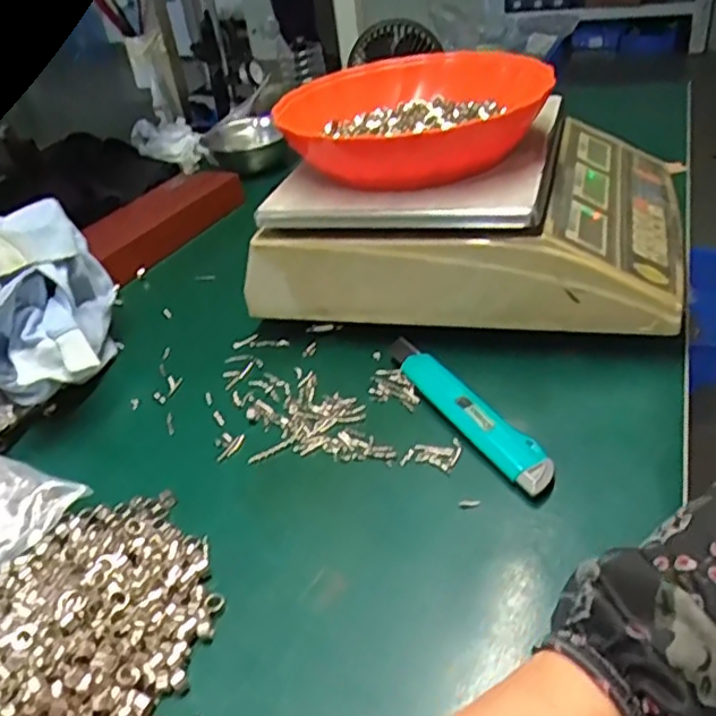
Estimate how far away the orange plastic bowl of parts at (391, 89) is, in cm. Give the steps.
Endpoints: (275, 126), (555, 85)
Physical size ≈ 21.7 cm
Size in pixels = √((555 - 275)² + (126 - 85)²) = 283 px
Focal length ≈ 680 px
Depth = focal length × physical size / size in pixels = 680 × 21.7 / 283 = 52.1 cm
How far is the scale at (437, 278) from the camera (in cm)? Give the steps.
Endpoints: (256, 211), (684, 231)
Physical size ≈ 37.6 cm
Size in pixels = √((684 - 256)² + (231 - 211)²) = 428 px
Depth = focal length × physical size / size in pixels = 680 × 37.6 / 428 = 59.7 cm
